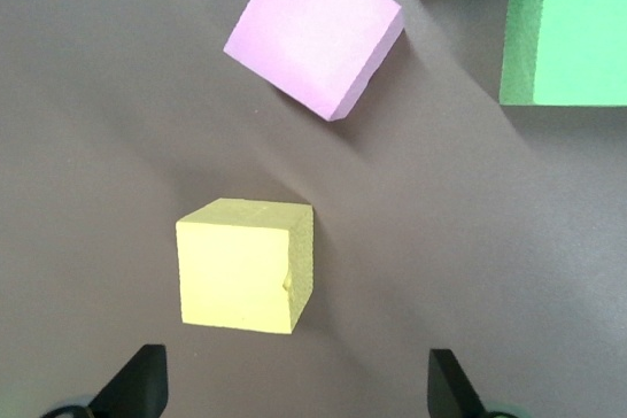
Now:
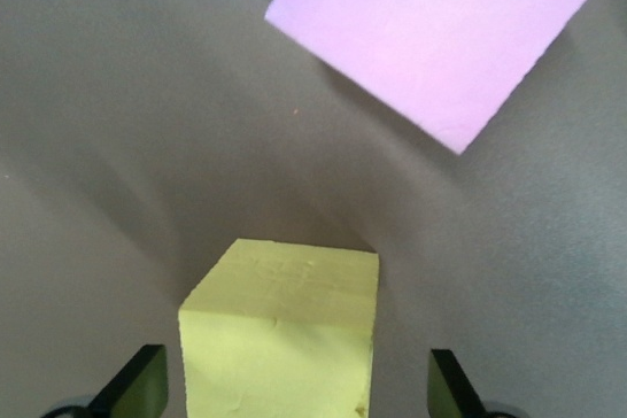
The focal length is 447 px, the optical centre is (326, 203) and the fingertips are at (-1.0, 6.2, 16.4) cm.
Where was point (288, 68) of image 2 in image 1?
[251, 84]
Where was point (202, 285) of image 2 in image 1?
[192, 214]
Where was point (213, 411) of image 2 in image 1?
[196, 292]
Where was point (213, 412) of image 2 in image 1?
[196, 293]
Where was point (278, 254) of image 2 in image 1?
[244, 204]
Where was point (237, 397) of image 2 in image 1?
[211, 281]
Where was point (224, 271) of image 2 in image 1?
[207, 210]
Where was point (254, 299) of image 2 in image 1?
[222, 219]
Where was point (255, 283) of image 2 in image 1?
[225, 214]
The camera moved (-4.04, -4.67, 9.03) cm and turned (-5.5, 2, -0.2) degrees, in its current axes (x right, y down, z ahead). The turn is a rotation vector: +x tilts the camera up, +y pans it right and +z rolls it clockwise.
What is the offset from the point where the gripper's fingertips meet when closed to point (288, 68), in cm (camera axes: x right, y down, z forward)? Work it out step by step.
Match in image 1: (251, 84)
Lens distortion: small
Corrected for the turn = (251, 84) rotated by (5.5, -2, 0.2) degrees = (233, 35)
Shift in x = 233 - 288 = -55 px
Pixels from centre = 233 - 326 = -93 px
Depth = (focal length * move right - pixels from centre * move ahead) / shift = (447 * (-4.04) - (-93) * 9.03) / (-55) = (-1805.88 - (-839.79)) / (-55) = -966.09 / (-55) = 17.6 cm
Right of the camera = (x - centre x) * depth / focal length = (288 - 326) * 17.6 / 447 = -1.5 cm
Down from the camera = (y - centre y) * depth / focal length = (68 - 203) * 17.6 / 447 = -5.3 cm
Offset = (right, down, depth) - fingertips = (-1.5, -5.3, 17.6) - (-1.0, 6.2, 16.4) = (-0.5, -11.5, 1.2) cm
If I closed now, would that point be between the fingertips? no
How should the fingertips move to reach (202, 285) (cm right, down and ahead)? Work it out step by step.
Match in image 1: (192, 214)
Lens distortion: small
Corrected for the turn = (192, 214) rotated by (5.5, -2, 0.2) degrees = (175, 170)
Shift in y = 170 - 285 = -115 px
Pixels from centre = 170 - 203 = -33 px
Depth = (focal length * move down - pixels from centre * move ahead) / shift = (447 * (-4.67) - (-33) * 9.03) / (-115) = (-2087.49 - (-297.99)) / (-115) = -1789.5 / (-115) = 15.6 cm
Right of the camera = (x - centre x) * depth / focal length = (202 - 326) * 15.6 / 447 = -4.3 cm
Down from the camera = (y - centre y) * depth / focal length = (285 - 203) * 15.6 / 447 = 2.9 cm
Offset = (right, down, depth) - fingertips = (-4.3, 2.9, 15.6) - (-1.0, 6.2, 16.4) = (-3.3, -3.3, -0.8) cm
If I closed now, would that point be between the fingertips? no
